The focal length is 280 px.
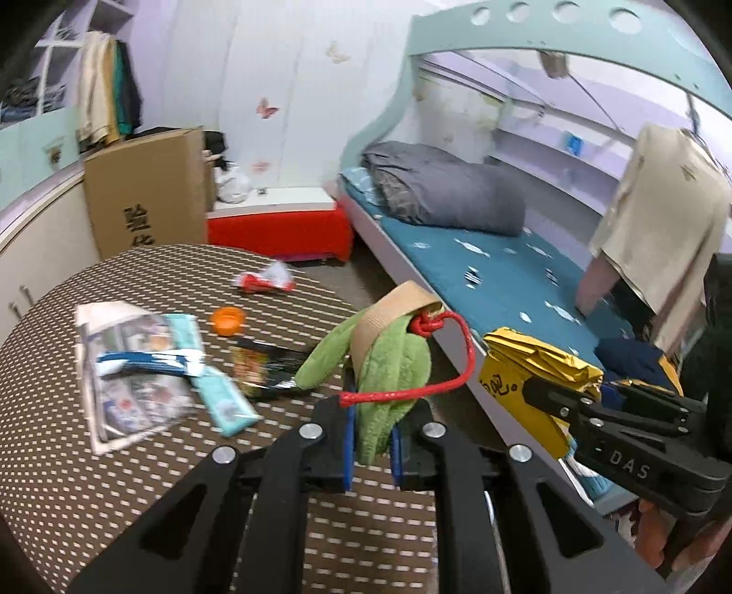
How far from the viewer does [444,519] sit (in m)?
0.044

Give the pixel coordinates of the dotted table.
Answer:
(92, 480)

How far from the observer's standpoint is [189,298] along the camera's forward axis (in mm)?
269

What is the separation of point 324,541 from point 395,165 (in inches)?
57.06

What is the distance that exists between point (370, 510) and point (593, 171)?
188.8 centimetres

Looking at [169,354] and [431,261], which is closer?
[169,354]

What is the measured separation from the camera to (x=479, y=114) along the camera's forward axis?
159.8 centimetres

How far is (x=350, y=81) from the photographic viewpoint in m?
1.236

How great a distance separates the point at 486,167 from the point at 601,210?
75.1cm

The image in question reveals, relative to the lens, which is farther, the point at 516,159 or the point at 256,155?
the point at 516,159

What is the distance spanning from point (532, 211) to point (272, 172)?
1.735m

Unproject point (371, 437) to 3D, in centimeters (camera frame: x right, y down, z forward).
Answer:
(0.1, 4.0, 7.9)

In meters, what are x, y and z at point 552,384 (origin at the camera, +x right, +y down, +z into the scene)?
(0.105, 0.045, 0.131)

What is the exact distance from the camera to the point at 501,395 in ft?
0.557

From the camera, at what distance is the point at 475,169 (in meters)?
1.340

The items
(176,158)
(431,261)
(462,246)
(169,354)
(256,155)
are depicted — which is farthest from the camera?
(256,155)

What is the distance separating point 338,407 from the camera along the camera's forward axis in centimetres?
8.5

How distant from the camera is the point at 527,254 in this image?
1.308 meters
